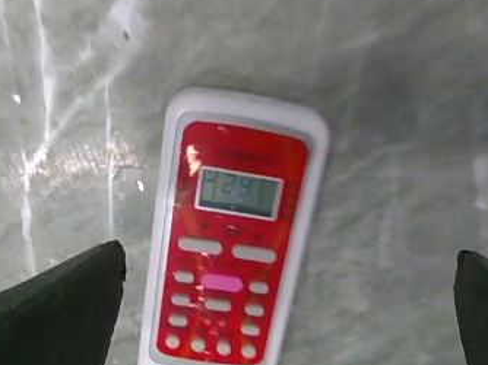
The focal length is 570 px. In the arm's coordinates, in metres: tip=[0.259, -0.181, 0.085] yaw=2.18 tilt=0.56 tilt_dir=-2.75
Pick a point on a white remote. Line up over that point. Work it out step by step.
White remote: at (243, 158)
Spot straight below the gripper: (275, 197)
Error right in the image ~ -0.011 m
Error up in the image ~ 0.014 m
Image right, in the arm's axes = (cos(yaw), sin(yaw)) = (cos(2.18), sin(2.18)) = (-0.572, 0.820)
Image up, in the arm's axes = (-sin(yaw), cos(yaw)) = (-0.820, -0.572)
Move = error right * image right + error up * image up = -0.011 * (-0.572, 0.820) + 0.014 * (-0.820, -0.572) = (-0.005, -0.017) m
New position = tip + move = (0.259, -0.181) + (-0.005, -0.017) = (0.254, -0.198) m
Distance to move = sqrt((-0.005)**2 + (-0.017)**2) = 0.018 m
Lined up to begin with (within 0.02 m)? 0.018 < 0.02, so yes
